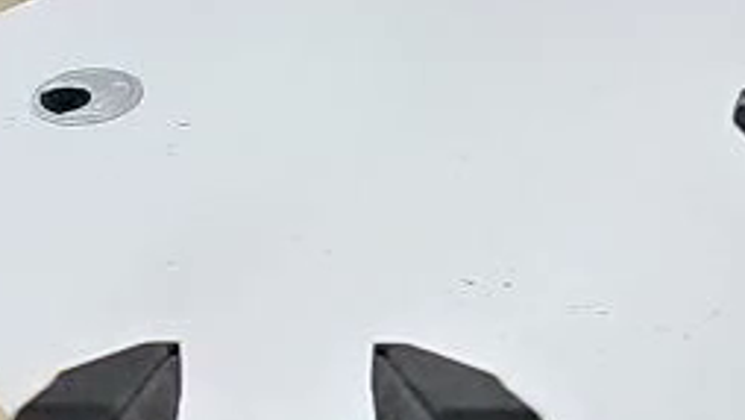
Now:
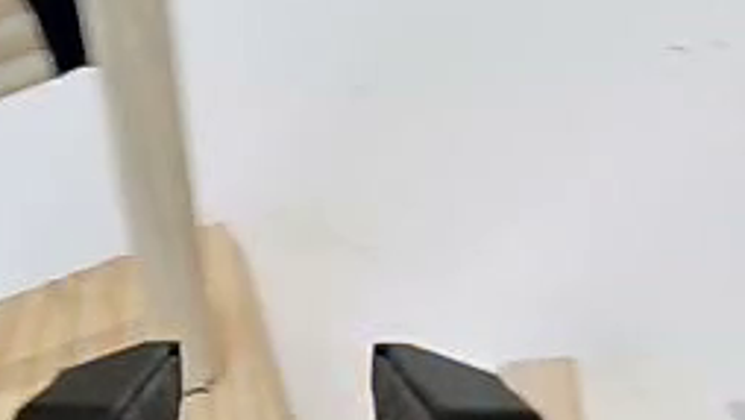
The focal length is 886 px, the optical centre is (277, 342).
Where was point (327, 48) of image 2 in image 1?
[141, 214]
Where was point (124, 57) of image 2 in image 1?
out of view
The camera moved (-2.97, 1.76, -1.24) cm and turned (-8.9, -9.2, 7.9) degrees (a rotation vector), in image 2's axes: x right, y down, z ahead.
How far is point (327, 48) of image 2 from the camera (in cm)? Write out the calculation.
Same point in image 1: (141, 214)
Lens distortion: small
Without the rotation = (141, 214) rotated by (8.9, 9.2, -7.9) degrees = (256, 83)
Shift in x = 256 - 327 = -71 px
Pixels from centre = 256 - 277 = -21 px
Depth = (focal length * move right - pixels from centre * move ahead) / shift = (886 * (-2.97) - (-21) * (-1.24)) / (-71) = (-2631.42 - 26.04) / (-71) = -2657.46 / (-71) = 37.4 cm
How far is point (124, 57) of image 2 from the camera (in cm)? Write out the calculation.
Same point in image 1: out of view, so can't triangulate
Estimated depth: about 19.2 cm
